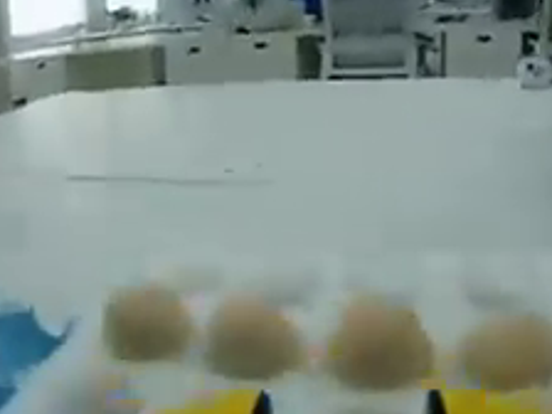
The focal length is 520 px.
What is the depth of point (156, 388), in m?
0.182
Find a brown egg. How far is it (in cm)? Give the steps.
Location: (378, 348)
Endpoints: (334, 335), (435, 360)
Apparent span = √((435 - 334)² + (360 - 335)²) = 104 px
True span ≈ 4.1 cm
Depth = focal length · true span / apparent span = 520 · 4.1 / 104 = 20.5 cm
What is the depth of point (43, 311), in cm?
29.0
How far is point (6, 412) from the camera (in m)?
0.154
